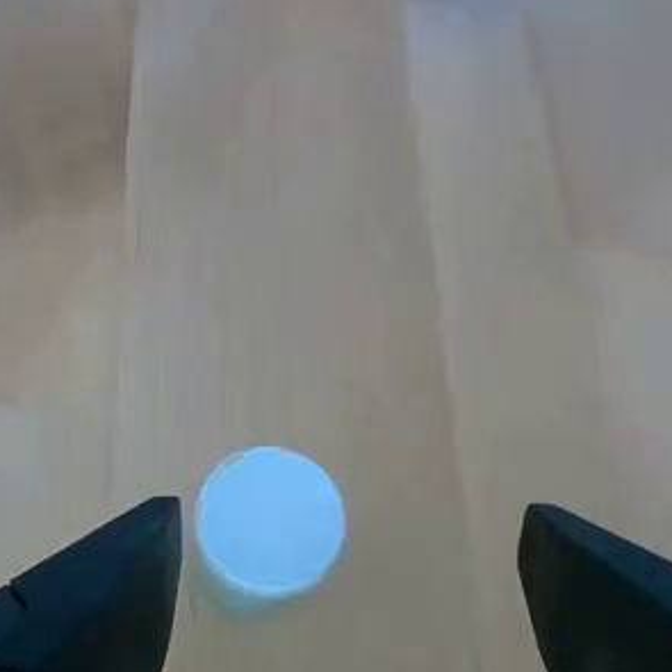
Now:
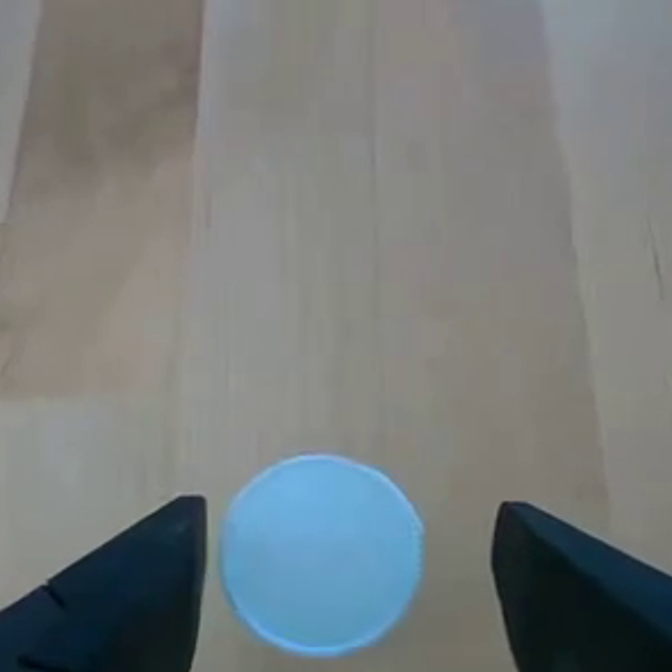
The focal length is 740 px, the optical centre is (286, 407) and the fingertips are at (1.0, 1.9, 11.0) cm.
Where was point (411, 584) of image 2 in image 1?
[329, 562]
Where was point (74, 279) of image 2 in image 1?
[18, 298]
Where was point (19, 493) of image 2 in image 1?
out of view
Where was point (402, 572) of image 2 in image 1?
[326, 551]
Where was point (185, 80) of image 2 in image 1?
[117, 131]
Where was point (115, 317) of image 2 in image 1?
[57, 334]
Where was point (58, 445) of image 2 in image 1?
[6, 447]
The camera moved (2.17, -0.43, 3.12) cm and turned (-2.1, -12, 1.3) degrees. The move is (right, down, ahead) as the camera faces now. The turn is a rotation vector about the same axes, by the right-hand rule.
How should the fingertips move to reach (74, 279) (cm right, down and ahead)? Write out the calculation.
In image 1: (18, 298)
Lens distortion: small
Without the rotation = (18, 298) rotated by (2.1, 12, -1.3) degrees = (180, 281)
Shift in x = 180 - 74 = 106 px
Pixels from centre = 180 - 286 = -106 px
Depth = (focal length · move right - pixels from centre · move ahead) / shift = (740 · 2.17 - (-106) · 3.12) / 106 = (1605.8 - (-330.72)) / 106 = 1936.52 / 106 = 18.3 cm
Right of the camera = (x - centre x) · depth / focal length = (74 - 286) · 18.3 / 740 = -5.2 cm
Down from the camera = (y - centre y) · depth / focal length = (279 - 407) · 18.3 / 740 = -3.2 cm
Offset = (right, down, depth) - fingertips = (-5.2, -3.2, 18.3) - (1.0, 1.9, 11.0) = (-6.2, -5.1, 7.3) cm
Between the fingers? no
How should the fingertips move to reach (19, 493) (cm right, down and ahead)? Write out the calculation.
In image 1: out of view, so can't triangulate
Depth by eye ≈ 16.6 cm
Right of the camera = (x - centre x) · depth / focal length = (19 - 286) · 16.6 / 740 = -6.0 cm
Down from the camera = (y - centre y) · depth / focal length = (493 - 407) · 16.6 / 740 = 1.9 cm
Offset = (right, down, depth) - fingertips = (-6.0, 1.9, 16.6) - (1.0, 1.9, 11.0) = (-7.0, 0.0, 5.6) cm
Between the fingers? no
